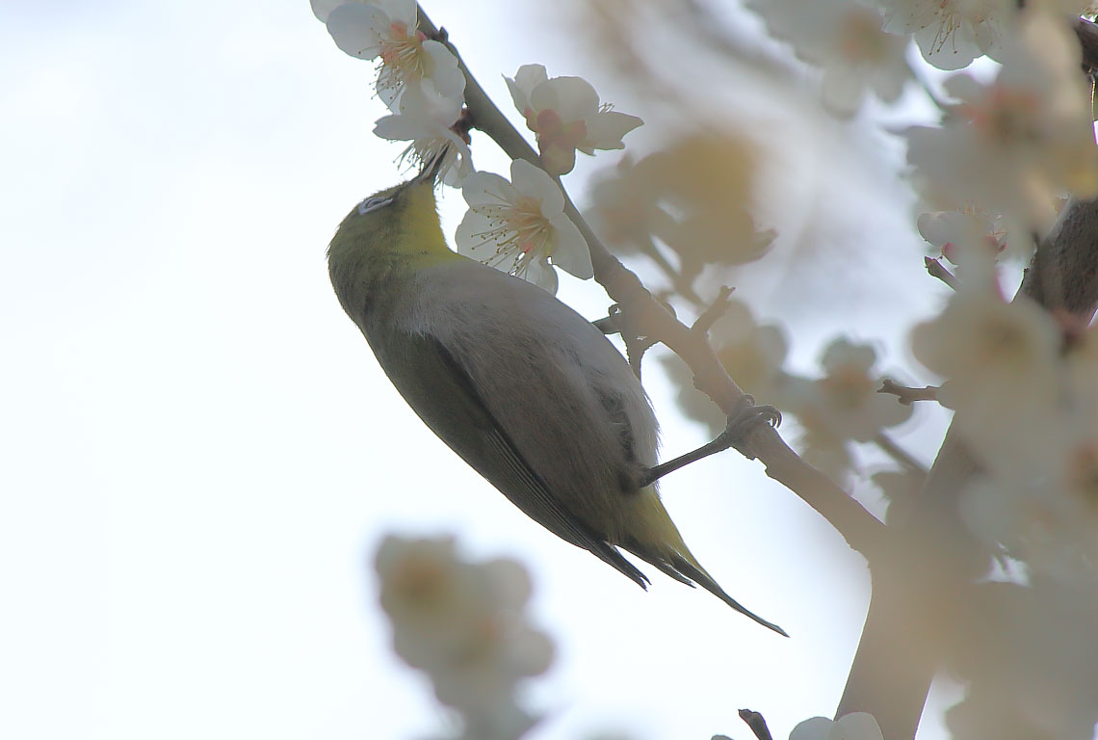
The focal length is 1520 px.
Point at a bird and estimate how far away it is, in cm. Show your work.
Pixel: (511, 384)
Opposite edges: (351, 213), (785, 635)
Size in the image = √((785 - 351)² + (635 - 213)²) = 605 px
Physical size ≈ 7.2 cm
Depth = focal length · physical size / size in the image = 1520 · 7.2 / 605 = 18.1 cm
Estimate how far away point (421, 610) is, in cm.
14.9
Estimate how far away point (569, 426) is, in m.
0.18
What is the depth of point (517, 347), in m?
0.18
